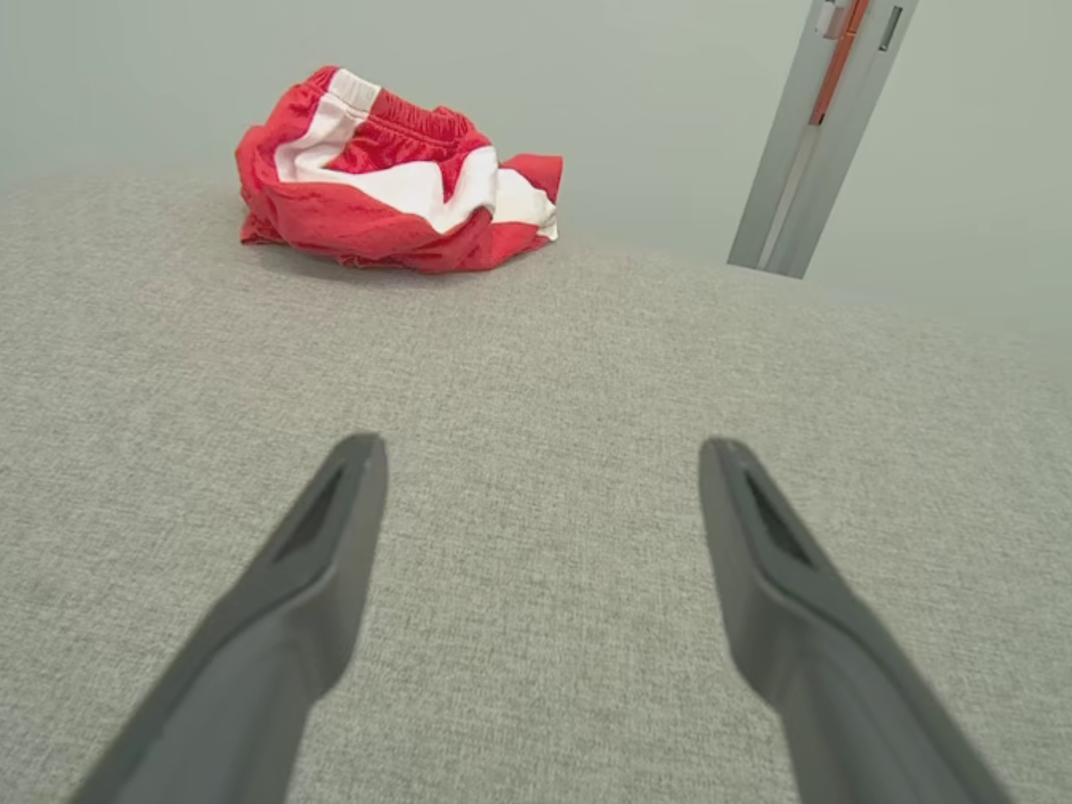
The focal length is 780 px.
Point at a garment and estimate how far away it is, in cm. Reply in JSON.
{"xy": [380, 184], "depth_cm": 34.5}
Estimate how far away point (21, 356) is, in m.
0.28
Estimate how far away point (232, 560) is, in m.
0.22
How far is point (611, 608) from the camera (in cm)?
22.6
